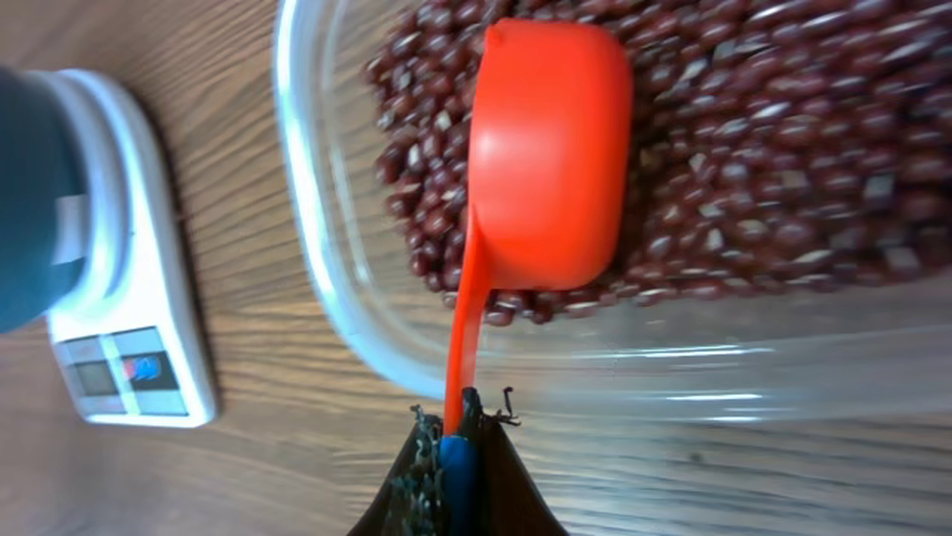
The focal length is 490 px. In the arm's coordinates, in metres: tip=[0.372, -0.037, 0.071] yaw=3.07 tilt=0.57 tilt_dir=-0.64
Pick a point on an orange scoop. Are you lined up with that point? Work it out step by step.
Orange scoop: at (554, 84)
Where the gripper would land: (586, 340)
Offset right in the picture ≈ 0.008 m, after correcting for the viewing angle (in raw pixels, the point is left of the landing spot)
Offset up in the picture ≈ 0.071 m
Picture right, in the arm's axes = (cos(yaw), sin(yaw)) = (cos(3.07), sin(3.07)) = (-0.997, 0.072)
Picture up, in the arm's axes = (-sin(yaw), cos(yaw)) = (-0.072, -0.997)
Move = offset right · picture right + offset up · picture up = 0.008 · (-0.997, 0.072) + 0.071 · (-0.072, -0.997) = (-0.013, -0.070) m
New position = tip + move = (0.372, -0.037) + (-0.013, -0.070) = (0.359, -0.107) m
Distance to move = √((-0.013)² + (-0.070)²) = 0.071 m
Lined up (within 0.02 m)? 0.071 ≥ 0.02, so no
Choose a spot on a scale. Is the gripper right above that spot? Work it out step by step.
Scale: at (124, 322)
Where the gripper would land: (586, 340)
Offset right in the picture ≈ -0.270 m
Offset up in the picture ≈ -0.024 m, after correcting for the viewing angle (in raw pixels, the point is above the landing spot)
Picture right, in the arm's axes = (cos(yaw), sin(yaw)) = (cos(3.07), sin(3.07)) = (-0.997, 0.072)
Picture up, in the arm's axes = (-sin(yaw), cos(yaw)) = (-0.072, -0.997)
Move = offset right · picture right + offset up · picture up = -0.270 · (-0.997, 0.072) + (-0.024) · (-0.072, -0.997) = (0.271, 0.004) m
New position = tip + move = (0.372, -0.037) + (0.271, 0.004) = (0.643, -0.033) m
Distance to move = √(0.271² + 0.004²) = 0.271 m
Lined up (within 0.02 m)? 0.271 ≥ 0.02, so no
